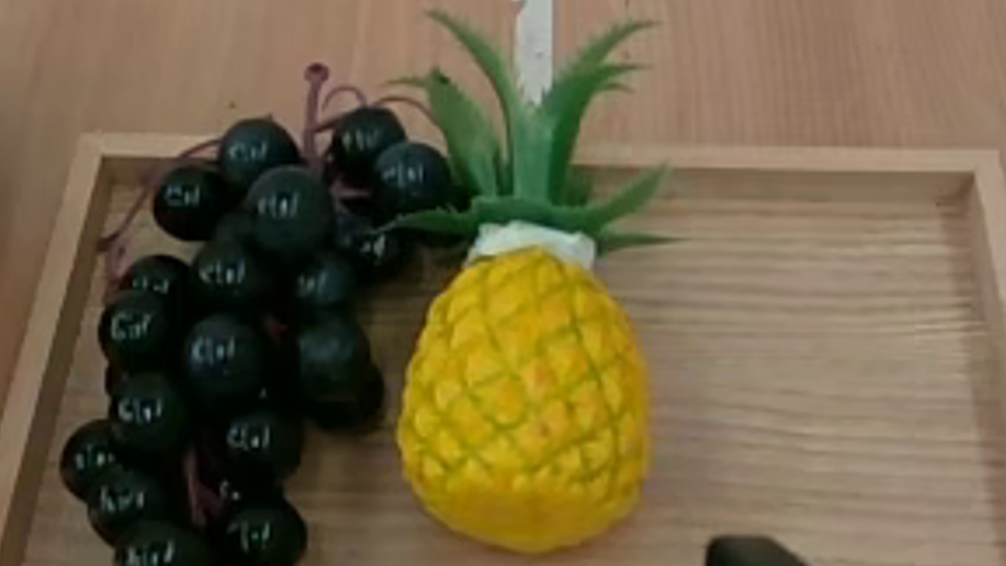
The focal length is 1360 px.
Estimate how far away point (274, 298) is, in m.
0.33
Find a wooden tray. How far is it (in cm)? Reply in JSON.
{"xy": [836, 319], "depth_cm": 36.4}
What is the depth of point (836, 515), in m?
0.33
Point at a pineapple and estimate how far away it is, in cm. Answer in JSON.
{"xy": [525, 379], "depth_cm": 29.1}
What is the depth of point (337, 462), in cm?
34.7
